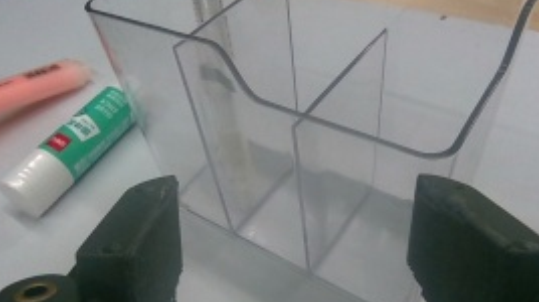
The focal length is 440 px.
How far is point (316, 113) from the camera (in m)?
0.13
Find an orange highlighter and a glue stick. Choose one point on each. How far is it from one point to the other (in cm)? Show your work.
Orange highlighter: pixel (3, 95), depth ≈ 26.8 cm
Glue stick: pixel (59, 162), depth ≈ 22.4 cm
Difference in the image plane ≈ 7.3 cm
Depth difference = 26.8 - 22.4 = 4.4 cm
Distance = √(difference in the image plane² + depth difference²) = √(7.3² + 4.4²) = 8.5 cm
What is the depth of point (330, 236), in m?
0.15
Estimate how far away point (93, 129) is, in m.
0.24
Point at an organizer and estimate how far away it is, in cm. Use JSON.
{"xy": [276, 154], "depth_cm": 13.7}
